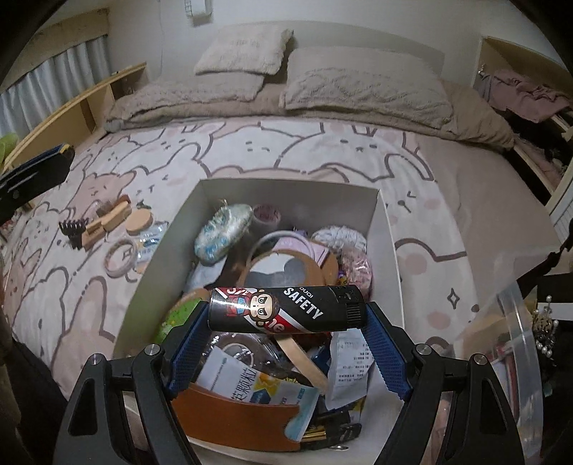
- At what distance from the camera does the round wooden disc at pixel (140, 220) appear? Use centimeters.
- 38 cm from the camera.
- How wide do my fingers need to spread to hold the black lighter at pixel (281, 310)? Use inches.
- 1 in, roughly.
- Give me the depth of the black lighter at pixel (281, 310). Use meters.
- 0.10 m, roughly.
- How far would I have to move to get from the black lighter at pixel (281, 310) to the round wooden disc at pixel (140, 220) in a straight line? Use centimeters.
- That's roughly 42 cm.
